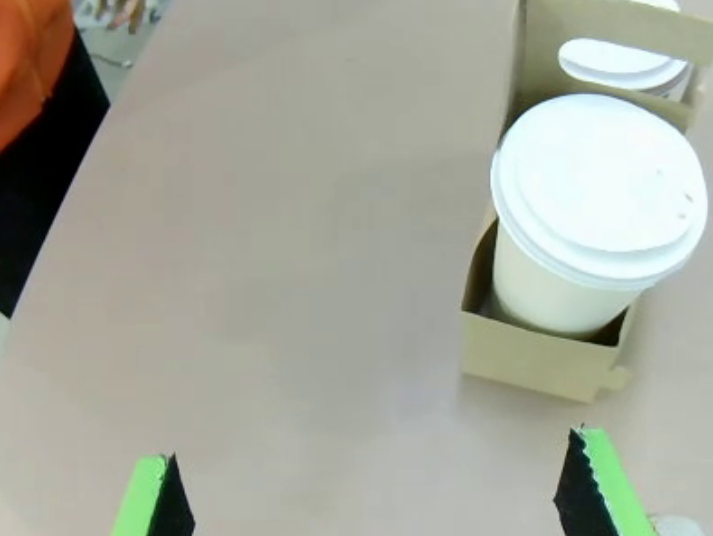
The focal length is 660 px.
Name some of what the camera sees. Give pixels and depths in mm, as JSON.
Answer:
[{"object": "carrier", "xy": [543, 357], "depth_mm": 339}]

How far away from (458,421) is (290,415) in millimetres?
104

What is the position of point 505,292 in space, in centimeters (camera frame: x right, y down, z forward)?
(7.4, 1.2, 32.0)

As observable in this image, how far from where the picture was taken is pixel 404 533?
35.6 centimetres

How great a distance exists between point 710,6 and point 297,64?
0.387 m

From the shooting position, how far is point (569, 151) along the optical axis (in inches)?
9.99

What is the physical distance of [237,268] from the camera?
1.508 ft

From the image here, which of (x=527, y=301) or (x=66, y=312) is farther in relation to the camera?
(x=66, y=312)

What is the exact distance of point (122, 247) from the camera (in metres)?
0.486

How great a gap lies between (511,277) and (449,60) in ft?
0.940

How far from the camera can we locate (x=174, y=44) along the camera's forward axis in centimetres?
59.3

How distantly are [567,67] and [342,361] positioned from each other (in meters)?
0.227

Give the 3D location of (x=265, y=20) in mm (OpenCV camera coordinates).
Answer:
(-85, -233, 586)

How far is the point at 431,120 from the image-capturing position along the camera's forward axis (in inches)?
19.51

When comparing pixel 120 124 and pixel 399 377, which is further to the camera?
pixel 120 124

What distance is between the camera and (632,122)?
0.843 ft

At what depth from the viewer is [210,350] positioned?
0.432m
